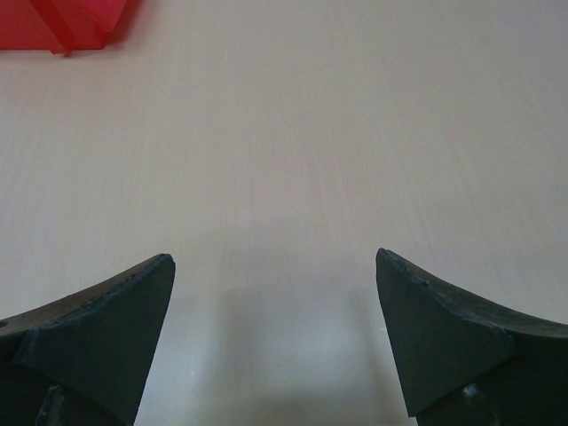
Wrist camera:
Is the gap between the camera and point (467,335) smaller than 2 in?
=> Nope
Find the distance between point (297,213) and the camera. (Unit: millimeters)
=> 208 mm
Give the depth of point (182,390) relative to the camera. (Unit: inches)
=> 6.6 in
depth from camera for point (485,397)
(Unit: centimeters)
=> 6.9 cm
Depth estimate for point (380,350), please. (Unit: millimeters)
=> 170 mm
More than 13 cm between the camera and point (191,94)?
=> Yep
